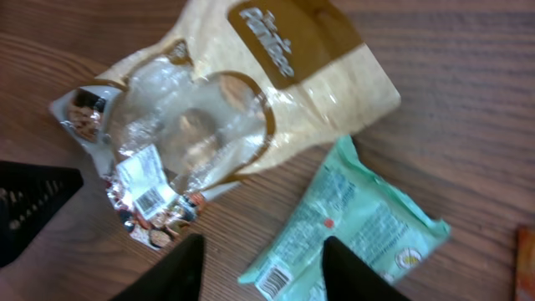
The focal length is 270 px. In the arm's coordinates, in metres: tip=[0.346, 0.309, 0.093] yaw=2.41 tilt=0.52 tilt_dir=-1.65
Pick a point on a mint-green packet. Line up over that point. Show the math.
Mint-green packet: pixel (354, 208)
Going straight down, the gripper lands at: (307, 202)
Error right in the picture: about 0.028 m
Error up in the picture: about 0.000 m
Picture right, in the arm's axes = (cos(yaw), sin(yaw)) = (cos(2.41), sin(2.41)) = (-0.744, 0.668)
Picture up, in the arm's axes = (-sin(yaw), cos(yaw)) = (-0.668, -0.744)
Move = error right * picture right + error up * picture up = 0.028 * (-0.744, 0.668) + 0.000 * (-0.668, -0.744) = (-0.021, 0.019) m
Goal = tip + move = (0.346, 0.309) + (-0.021, 0.019) = (0.325, 0.328) m
Distance to move = sqrt((-0.021)^2 + 0.019^2) = 0.028 m
Lined up already (within 0.02 m)? 0.028 >= 0.02, so no
